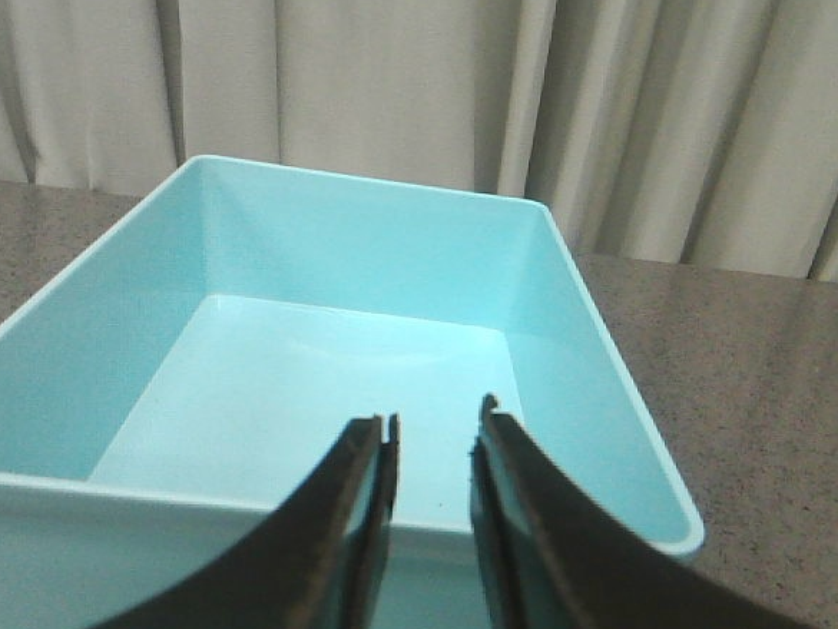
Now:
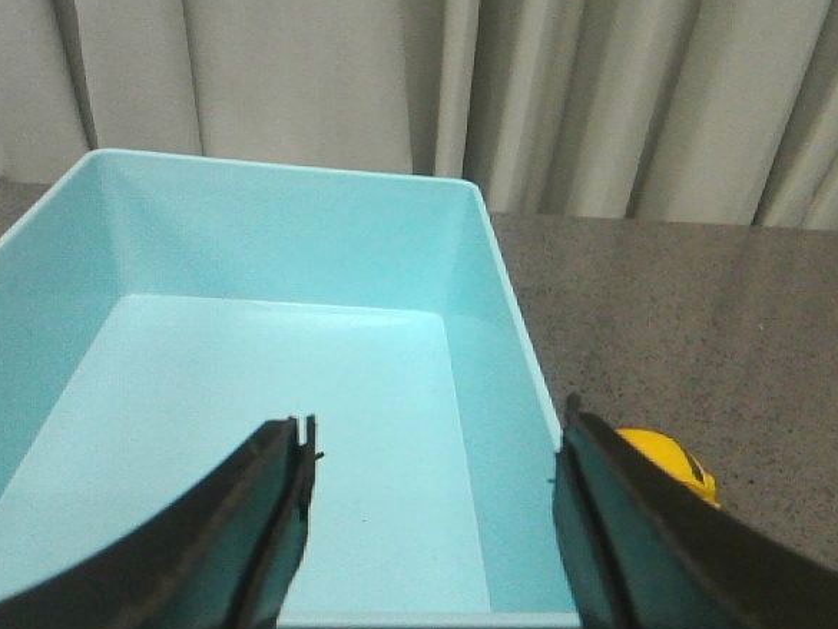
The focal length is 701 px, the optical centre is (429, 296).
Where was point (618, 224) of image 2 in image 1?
[672, 267]
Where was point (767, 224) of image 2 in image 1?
[822, 278]
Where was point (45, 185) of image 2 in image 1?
[134, 196]
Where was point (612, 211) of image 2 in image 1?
[667, 254]
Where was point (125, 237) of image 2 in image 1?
[217, 239]
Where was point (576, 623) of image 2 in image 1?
hidden
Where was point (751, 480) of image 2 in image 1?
[805, 506]
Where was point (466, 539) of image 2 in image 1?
hidden
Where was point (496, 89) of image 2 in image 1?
[561, 131]
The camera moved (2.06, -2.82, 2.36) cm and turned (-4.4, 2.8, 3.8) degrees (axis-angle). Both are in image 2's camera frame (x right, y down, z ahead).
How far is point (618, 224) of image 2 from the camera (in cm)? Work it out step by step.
In image 1: (672, 267)
Lens distortion: small
Without the rotation = (672, 267) rotated by (4.4, -2.8, -3.8) degrees = (632, 199)
Shift in y = 199 - 224 = -25 px
Pixels from centre = 199 - 296 = -97 px
Depth = (focal length * move down - pixels from centre * move ahead) / shift = (701 * (-2.82) - (-97) * 2.36) / (-25) = (-1976.82 - (-228.92)) / (-25) = -1747.9 / (-25) = 69.9 cm
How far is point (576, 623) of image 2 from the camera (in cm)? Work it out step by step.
In image 1: hidden, so can't triangulate
Estimated depth ≈ 18.8 cm
